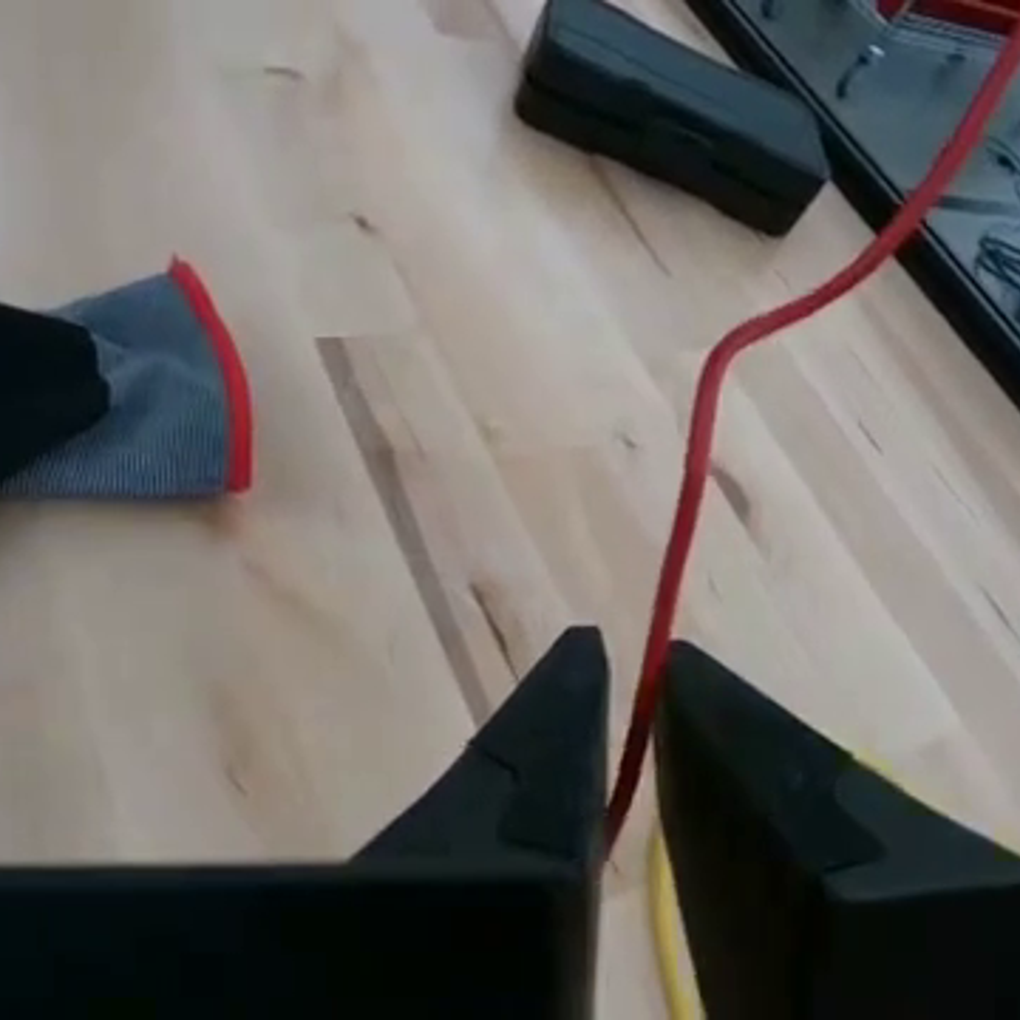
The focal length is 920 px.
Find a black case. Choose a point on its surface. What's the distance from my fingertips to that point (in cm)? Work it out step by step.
Where the fingertips would meet: pixel (634, 671), depth ≈ 10.9 cm
Black case: pixel (627, 94), depth ≈ 42.7 cm
Ahead = object depth − fingertip depth = 42.7 − 10.9 = 31.8 cm
Right of the fingertips ≈ 2.8 cm
Down from the fingertips ≈ -21.5 cm
Straight-line distance = √(ahead² + right² + down²) = √(31.8² + 2.8² + (-21.5)²) = 38.5 cm
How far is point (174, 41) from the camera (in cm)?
37.0
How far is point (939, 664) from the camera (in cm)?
33.4
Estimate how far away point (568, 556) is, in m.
0.29
